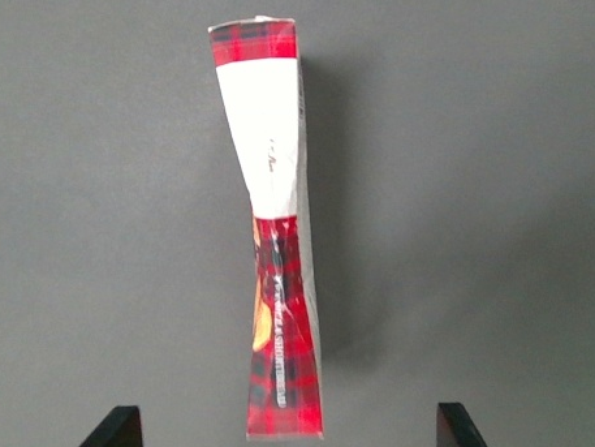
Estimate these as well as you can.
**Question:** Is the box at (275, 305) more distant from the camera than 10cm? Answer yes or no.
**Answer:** yes

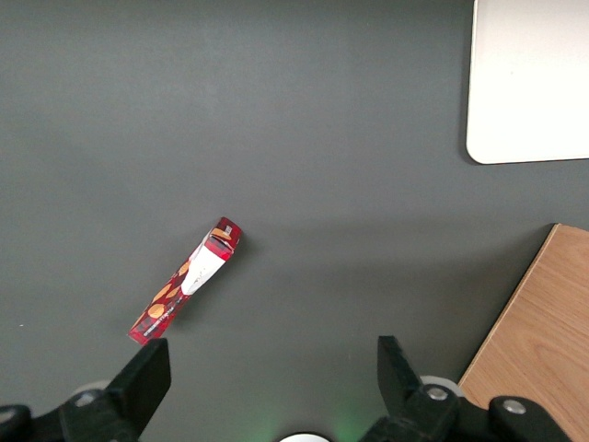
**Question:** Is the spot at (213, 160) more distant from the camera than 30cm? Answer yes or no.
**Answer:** yes

